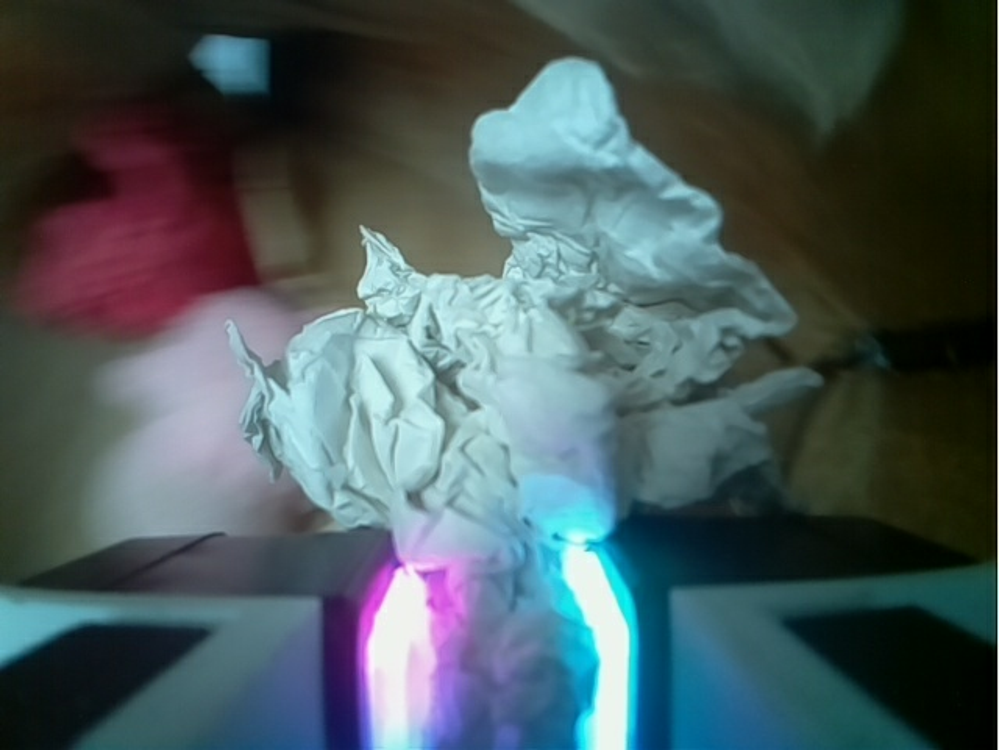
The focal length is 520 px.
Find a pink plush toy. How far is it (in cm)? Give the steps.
Location: (119, 261)
Edge pixels: (98, 120), (146, 334)
Apparent size = √((146 - 98)² + (334 - 120)²) = 219 px
True size ≈ 4.4 cm
Distance from the camera = focal length × true size / apparent size = 520 × 4.4 / 219 = 10.4 cm
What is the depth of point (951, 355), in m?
0.083
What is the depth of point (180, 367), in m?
0.108
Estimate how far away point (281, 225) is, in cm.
11.4
